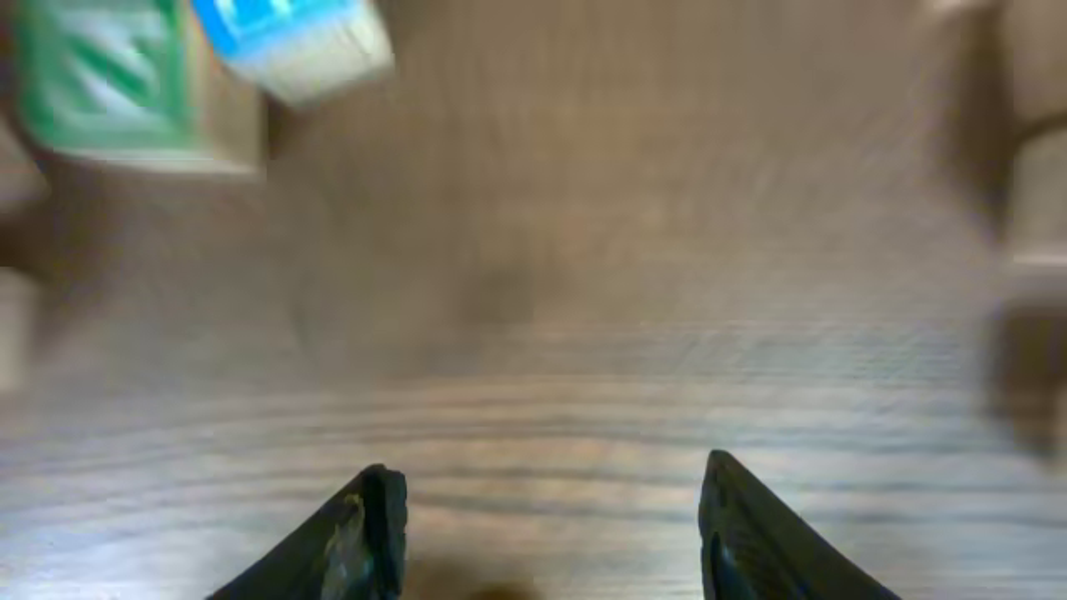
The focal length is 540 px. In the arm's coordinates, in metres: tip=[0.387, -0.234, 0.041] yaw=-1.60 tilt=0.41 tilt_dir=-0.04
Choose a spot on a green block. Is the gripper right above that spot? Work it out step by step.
Green block: at (115, 92)
Where the gripper would land: (528, 421)
Error right in the image ≈ -0.083 m
Error up in the image ≈ 0.073 m
Image right, in the arm's axes = (cos(yaw), sin(yaw)) = (cos(-1.60), sin(-1.60)) = (-0.029, -1.000)
Image up, in the arm's axes = (-sin(yaw), cos(yaw)) = (1.000, -0.029)
Move = error right * image right + error up * image up = -0.083 * (-0.029, -1.000) + 0.073 * (1.000, -0.029) = (0.075, 0.081) m
New position = tip + move = (0.387, -0.234) + (0.075, 0.081) = (0.462, -0.153) m
Distance to move = sqrt(0.075^2 + 0.081^2) = 0.110 m
Lined up (within 0.02 m)? 0.110 >= 0.02, so no
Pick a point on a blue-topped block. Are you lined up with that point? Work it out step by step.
Blue-topped block: at (294, 40)
Where the gripper would land: (528, 421)
Error right in the image ≈ -0.047 m
Error up in the image ≈ 0.084 m
Image right, in the arm's axes = (cos(yaw), sin(yaw)) = (cos(-1.60), sin(-1.60)) = (-0.029, -1.000)
Image up, in the arm's axes = (-sin(yaw), cos(yaw)) = (1.000, -0.029)
Move = error right * image right + error up * image up = -0.047 * (-0.029, -1.000) + 0.084 * (1.000, -0.029) = (0.085, 0.045) m
New position = tip + move = (0.387, -0.234) + (0.085, 0.045) = (0.472, -0.189) m
Distance to move = sqrt(0.085^2 + 0.045^2) = 0.096 m
Lined up (within 0.02 m)? 0.096 >= 0.02, so no
